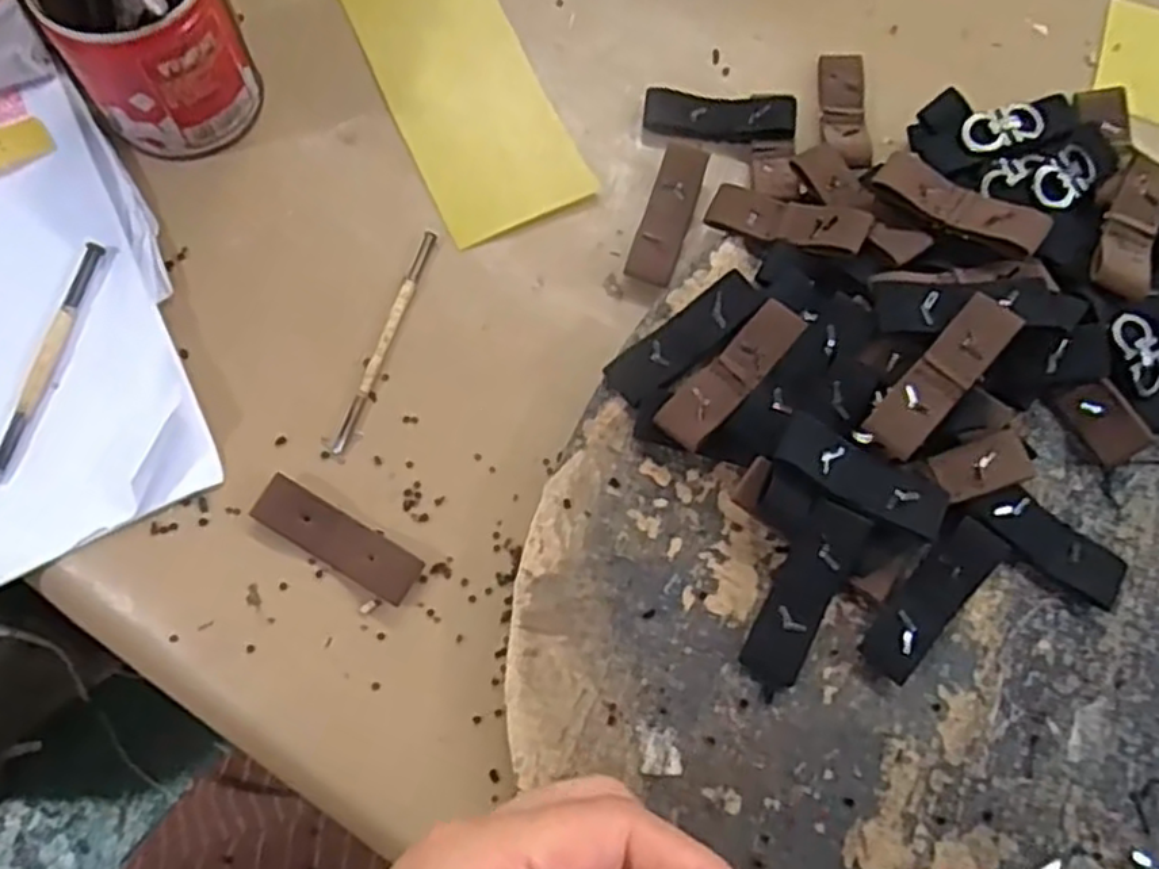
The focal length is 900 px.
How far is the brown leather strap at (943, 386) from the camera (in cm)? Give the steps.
Opposite edges: (1002, 305), (880, 446)
Real span across the view ≈ 6.3 cm
Span in pixels = sqrt((1002 - 880)^2 + (446 - 305)^2) = 186 px
Depth = focal length * real span / span in pixels = 900 * 6.3 / 186 = 30.5 cm
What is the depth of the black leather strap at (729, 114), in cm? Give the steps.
Opposite edges: (643, 113), (796, 121)
Real span across the view ≈ 6.6 cm
Span in pixels = sqrt((796 - 643)^2 + (121 - 113)^2) = 153 px
Depth = focal length * real span / span in pixels = 900 * 6.6 / 153 = 38.8 cm
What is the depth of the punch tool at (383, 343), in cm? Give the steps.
Opposite edges: (430, 231), (335, 456)
Real span across the view ≈ 9.6 cm
Span in pixels = sqrt((430 - 335)^2 + (456 - 231)^2) = 244 px
Depth = focal length * real span / span in pixels = 900 * 9.6 / 244 = 35.4 cm
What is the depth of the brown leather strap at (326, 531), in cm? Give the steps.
Opposite edges: (262, 492), (412, 586)
Real span across the view ≈ 6.3 cm
Span in pixels = sqrt((412 - 262)^2 + (586 - 492)^2) = 177 px
Depth = focal length * real span / span in pixels = 900 * 6.3 / 177 = 32.0 cm
